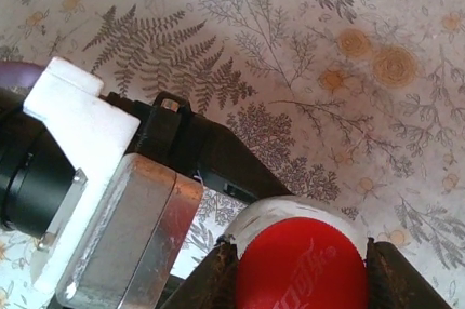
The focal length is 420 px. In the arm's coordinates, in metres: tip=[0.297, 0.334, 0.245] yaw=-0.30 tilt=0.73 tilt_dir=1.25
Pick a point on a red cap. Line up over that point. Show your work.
Red cap: pixel (301, 284)
Spot straight below the gripper: (300, 265)
Gap right in the picture ≈ 0.000 m
Gap up in the picture ≈ -0.004 m
Picture right, in the arm's axes = (cos(yaw), sin(yaw)) = (cos(-0.30), sin(-0.30)) = (0.955, -0.296)
Picture up, in the arm's axes = (-sin(yaw), cos(yaw)) = (0.296, 0.955)
Move = gap right × picture right + gap up × picture up = 0.000 × (0.955, -0.296) + (-0.004) × (0.296, 0.955) = (-0.001, -0.004) m
New position = tip + move = (0.297, 0.334) + (-0.001, -0.004) = (0.296, 0.330) m
Length of the move = √((-0.001)² + (-0.004)²) = 0.004 m
Lined up to begin with (within 0.02 m)? 0.004 < 0.02, so yes
